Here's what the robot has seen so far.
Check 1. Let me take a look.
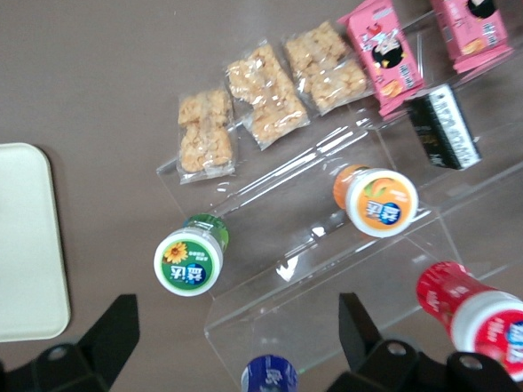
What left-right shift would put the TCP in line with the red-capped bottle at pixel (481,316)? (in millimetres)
151 millimeters right
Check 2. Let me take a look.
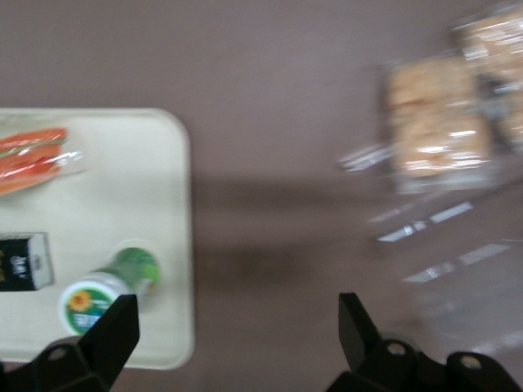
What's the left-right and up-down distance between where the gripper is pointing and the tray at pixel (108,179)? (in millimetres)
146 millimeters left, 29 millimeters up
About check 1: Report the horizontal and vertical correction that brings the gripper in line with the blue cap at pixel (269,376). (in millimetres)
14 millimeters right, 128 millimeters down
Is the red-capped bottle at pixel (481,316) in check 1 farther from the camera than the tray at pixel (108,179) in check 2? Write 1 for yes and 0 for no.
0
